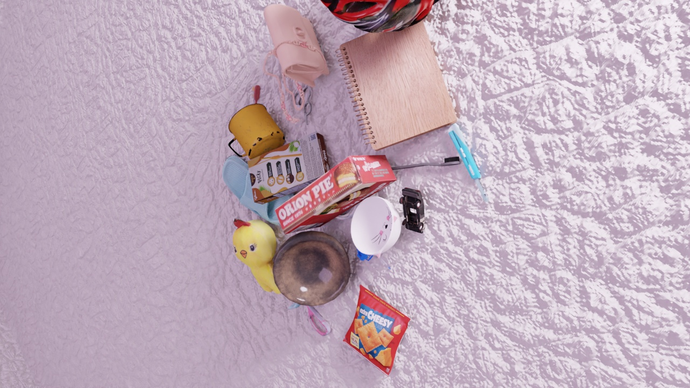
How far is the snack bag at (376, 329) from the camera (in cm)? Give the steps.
Opposite edges: (359, 285), (389, 374)
Physical size parallel to the image plane ≈ 19.3 cm
Apparent size = √((389 - 359)² + (374 - 285)²) = 94 px
Focal length ≈ 490 px
Distance = focal length × physical size / apparent size = 490 × 19.3 / 94 = 100.6 cm
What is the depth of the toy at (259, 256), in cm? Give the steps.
Opposite edges: (260, 220), (265, 291)
Physical size parallel to the image plane ≈ 17.3 cm
Apparent size = √((265 - 260)² + (291 - 220)²) = 71 px
Distance = focal length × physical size / apparent size = 490 × 17.3 / 71 = 119.4 cm
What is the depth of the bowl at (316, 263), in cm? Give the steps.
Opposite edges: (272, 267), (350, 267)
Physical size parallel to the image plane ≈ 16.6 cm
Apparent size = 350 - 272 = 78 px
Distance = focal length × physical size / apparent size = 490 × 16.6 / 78 = 104.3 cm
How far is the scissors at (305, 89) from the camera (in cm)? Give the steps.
Opposite edges: (311, 45), (295, 110)
Physical size parallel to the image plane ≈ 14.6 cm
Apparent size = √((311 - 295)² + (110 - 45)²) = 67 px
Distance = focal length × physical size / apparent size = 490 × 14.6 / 67 = 106.8 cm
